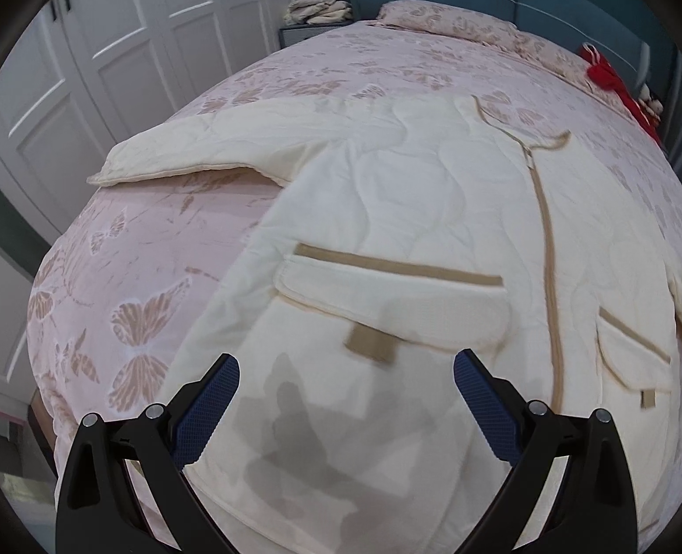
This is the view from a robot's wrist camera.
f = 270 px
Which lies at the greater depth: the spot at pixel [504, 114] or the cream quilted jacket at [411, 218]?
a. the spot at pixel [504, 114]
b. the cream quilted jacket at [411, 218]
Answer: a
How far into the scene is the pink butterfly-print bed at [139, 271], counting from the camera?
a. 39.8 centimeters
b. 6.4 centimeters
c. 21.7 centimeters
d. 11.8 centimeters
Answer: c
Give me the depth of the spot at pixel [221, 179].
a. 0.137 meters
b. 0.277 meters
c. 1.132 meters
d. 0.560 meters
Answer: b
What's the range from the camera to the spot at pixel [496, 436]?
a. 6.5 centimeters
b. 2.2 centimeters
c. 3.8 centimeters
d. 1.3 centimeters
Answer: a
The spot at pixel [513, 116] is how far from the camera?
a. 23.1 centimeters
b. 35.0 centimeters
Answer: b
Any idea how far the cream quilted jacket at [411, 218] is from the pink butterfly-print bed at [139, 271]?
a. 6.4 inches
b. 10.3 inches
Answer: b
